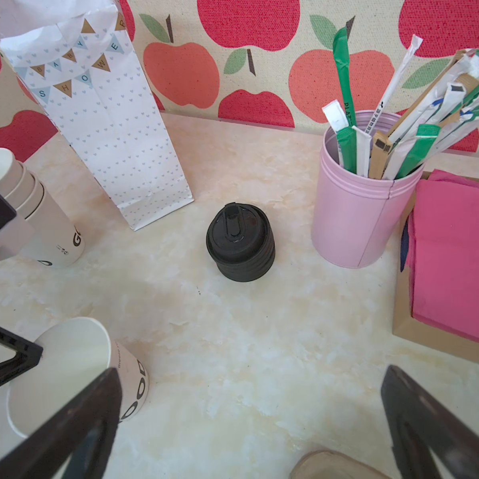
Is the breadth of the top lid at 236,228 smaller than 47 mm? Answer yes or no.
no
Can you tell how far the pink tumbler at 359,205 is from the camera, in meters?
about 0.282 m
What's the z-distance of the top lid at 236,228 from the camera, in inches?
about 13.9 in
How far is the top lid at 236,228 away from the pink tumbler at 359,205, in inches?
about 5.9 in
